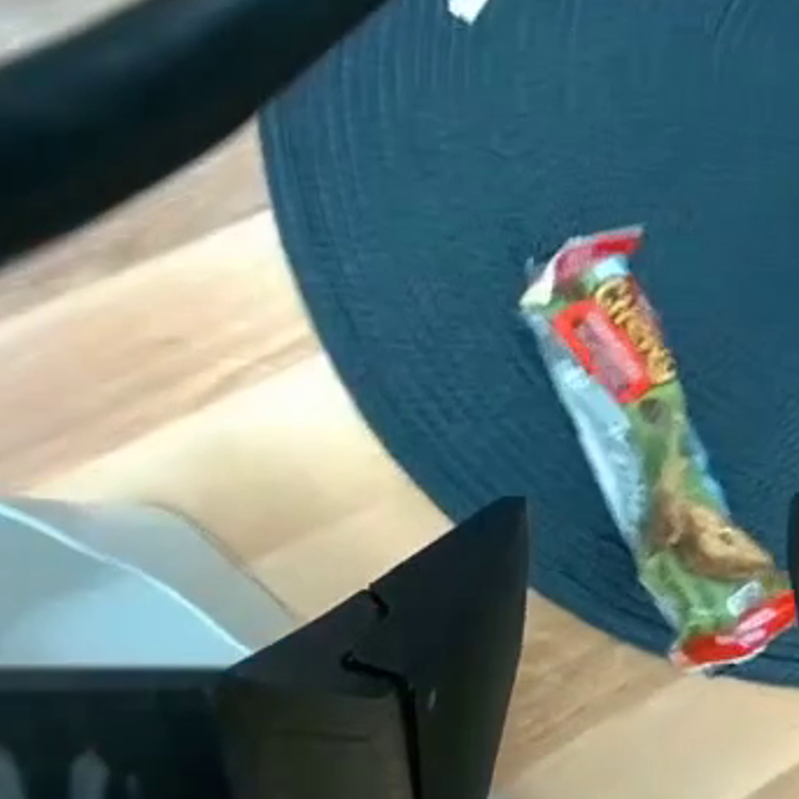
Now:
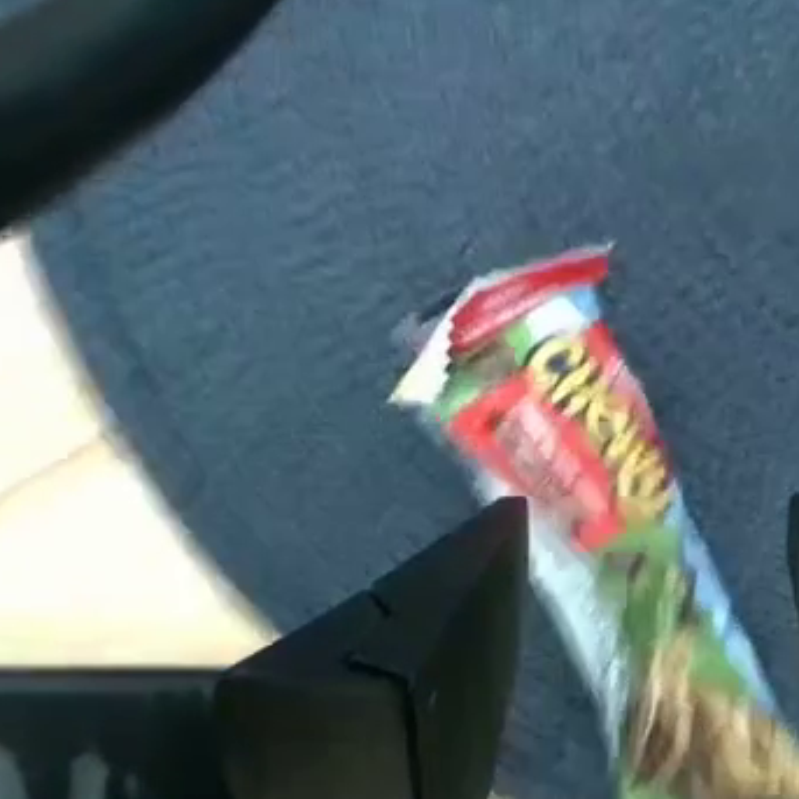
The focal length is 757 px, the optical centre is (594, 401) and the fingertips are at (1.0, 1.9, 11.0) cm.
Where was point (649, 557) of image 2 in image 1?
[665, 403]
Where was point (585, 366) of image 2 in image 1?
[627, 297]
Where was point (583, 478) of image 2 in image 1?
[627, 360]
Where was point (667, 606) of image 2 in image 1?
[673, 438]
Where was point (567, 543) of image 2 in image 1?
[616, 399]
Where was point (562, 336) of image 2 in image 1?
[614, 278]
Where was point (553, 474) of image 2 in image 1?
[610, 357]
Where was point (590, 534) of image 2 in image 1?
[632, 391]
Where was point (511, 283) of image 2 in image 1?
[586, 246]
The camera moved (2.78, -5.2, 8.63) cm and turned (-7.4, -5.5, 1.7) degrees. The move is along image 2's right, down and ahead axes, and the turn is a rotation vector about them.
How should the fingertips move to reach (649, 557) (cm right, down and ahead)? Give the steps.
Same point in image 1: (665, 403)
Lens distortion: small
Corrected for the turn = (665, 403) rotated by (7.4, 5.5, -1.7) degrees = (739, 301)
Shift in y = 301 − 557 = -256 px
Pixels from centre = 301 − 401 = -100 px
Depth = (focal length × move down − pixels from centre × move ahead) / shift = (757 × (-5.2) − (-100) × 8.63) / (-256) = (-3936.4 − (-863)) / (-256) = -3073.4 / (-256) = 12.0 cm
Right of the camera = (x − centre x) × depth / focal length = (649 − 594) × 12.0 / 757 = 0.9 cm
Down from the camera = (y − centre y) × depth / focal length = (557 − 401) × 12.0 / 757 = 2.5 cm
Offset = (right, down, depth) − fingertips = (0.9, 2.5, 12.0) − (1.0, 1.9, 11.0) = (-0.1, 0.6, 1.0) cm
Would closing now pinch that exact spot? maybe
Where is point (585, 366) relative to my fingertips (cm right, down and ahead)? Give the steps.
Same point in image 1: (627, 297)
Lens distortion: small
Corrected for the turn = (627, 297) rotated by (7.4, 5.5, -1.7) degrees = (698, 191)
Shift in y = 191 − 366 = -175 px
Pixels from centre = 191 − 401 = -210 px
Depth = (focal length × move down − pixels from centre × move ahead) / shift = (757 × (-5.2) − (-210) × 8.63) / (-175) = (-3936.4 − (-1812.3)) / (-175) = -2124.1 / (-175) = 12.1 cm
Right of the camera = (x − centre x) × depth / focal length = (585 − 594) × 12.1 / 757 = -0.1 cm
Down from the camera = (y − centre y) × depth / focal length = (366 − 401) × 12.1 / 757 = -0.6 cm
Offset = (right, down, depth) − fingertips = (-0.1, -0.6, 12.1) − (1.0, 1.9, 11.0) = (-1.1, -2.5, 1.1) cm
Would closing now pinch that exact spot? no
